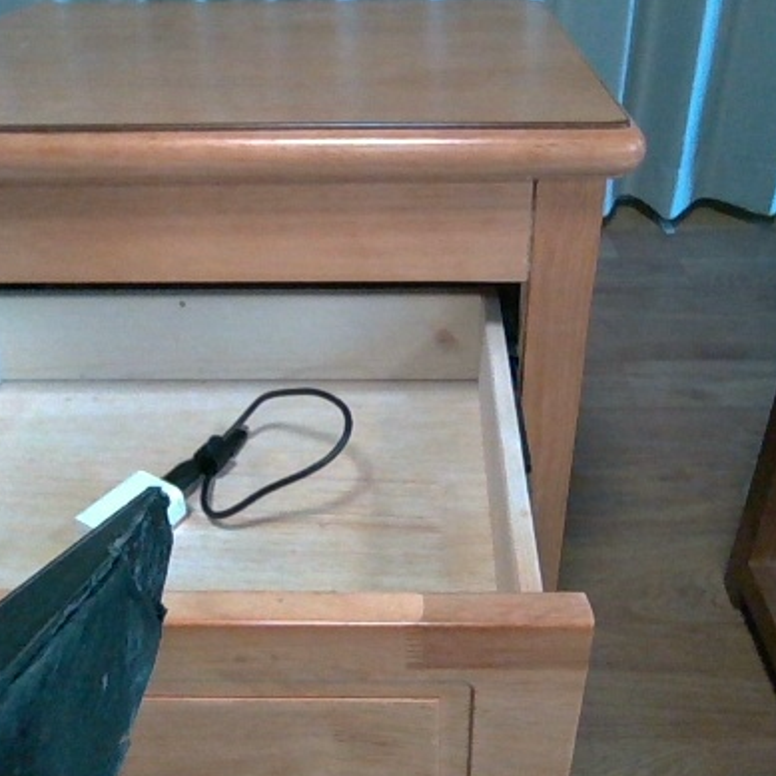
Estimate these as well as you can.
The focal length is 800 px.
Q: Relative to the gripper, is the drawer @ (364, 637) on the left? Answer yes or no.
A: yes
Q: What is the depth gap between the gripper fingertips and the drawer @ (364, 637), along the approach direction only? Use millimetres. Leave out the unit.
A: 95
